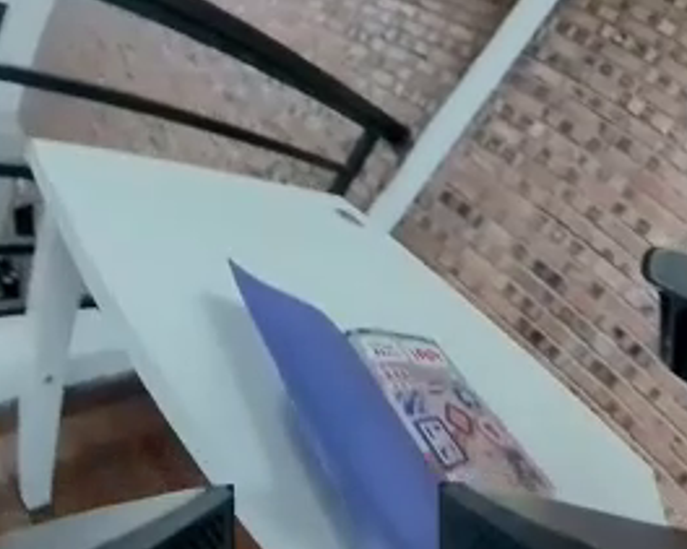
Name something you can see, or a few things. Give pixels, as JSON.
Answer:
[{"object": "blue cover", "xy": [329, 412]}]

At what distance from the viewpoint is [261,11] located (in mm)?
1828

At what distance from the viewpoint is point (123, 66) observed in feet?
8.355

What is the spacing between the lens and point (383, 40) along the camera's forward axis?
148.3cm

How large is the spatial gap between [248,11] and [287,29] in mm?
352

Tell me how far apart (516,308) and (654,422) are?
1.945 feet

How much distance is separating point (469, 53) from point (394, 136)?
0.418 m

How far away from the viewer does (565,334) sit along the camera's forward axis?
1.163 meters

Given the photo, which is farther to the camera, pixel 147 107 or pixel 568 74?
pixel 568 74

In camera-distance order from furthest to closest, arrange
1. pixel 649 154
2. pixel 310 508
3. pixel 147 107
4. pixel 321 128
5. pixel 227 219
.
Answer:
pixel 321 128 → pixel 649 154 → pixel 147 107 → pixel 227 219 → pixel 310 508

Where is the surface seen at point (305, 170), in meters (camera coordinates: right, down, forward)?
(-0.164, -0.457, 1.690)

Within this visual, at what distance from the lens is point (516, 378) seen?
0.533 m

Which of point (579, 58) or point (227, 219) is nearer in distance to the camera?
point (227, 219)

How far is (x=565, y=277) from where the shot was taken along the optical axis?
45.78 inches

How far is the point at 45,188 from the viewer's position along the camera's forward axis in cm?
31.6

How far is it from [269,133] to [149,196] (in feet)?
5.006

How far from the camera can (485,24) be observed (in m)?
1.267

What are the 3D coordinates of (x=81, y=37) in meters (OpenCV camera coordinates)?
(-2.442, -2.278, 3.027)
